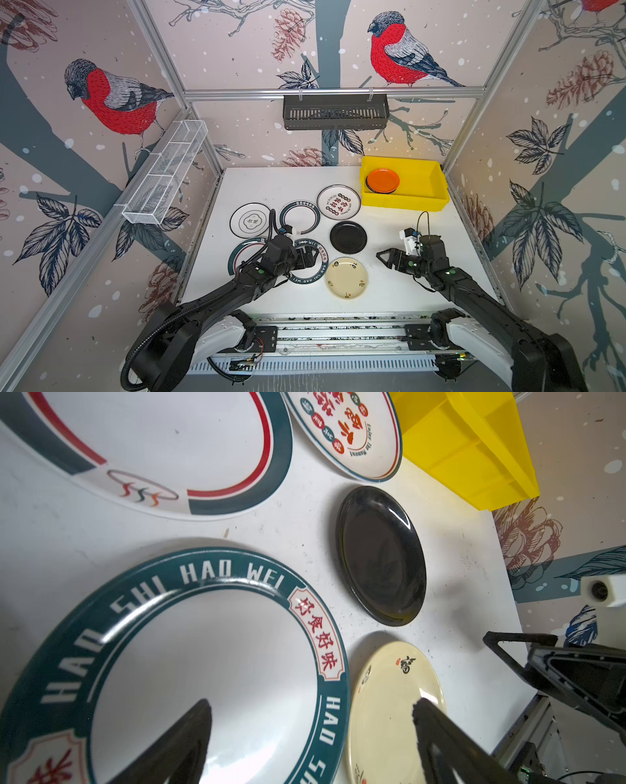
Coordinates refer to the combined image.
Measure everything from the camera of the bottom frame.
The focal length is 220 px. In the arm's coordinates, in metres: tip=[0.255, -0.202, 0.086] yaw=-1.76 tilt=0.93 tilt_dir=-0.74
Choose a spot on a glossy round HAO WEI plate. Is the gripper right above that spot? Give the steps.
Glossy round HAO WEI plate: at (203, 664)
Going straight down, the gripper lands at: (248, 689)
Error right in the image ≈ -0.031 m
Error up in the image ≈ 0.017 m
Image right, in the arm's axes = (cos(yaw), sin(yaw)) = (cos(-1.76), sin(-1.76)) = (-0.188, -0.982)
Image up, in the arm's axes = (-sin(yaw), cos(yaw)) = (0.982, -0.188)
Move = error right · image right + error up · image up = -0.031 · (-0.188, -0.982) + 0.017 · (0.982, -0.188) = (0.023, 0.027) m
New position = tip + move = (0.255, -0.202) + (0.023, 0.027) = (0.278, -0.175) m
Length of the move = √(0.023² + 0.027²) = 0.035 m
Lined up (within 0.02 m)? 0.035 ≥ 0.02, so no
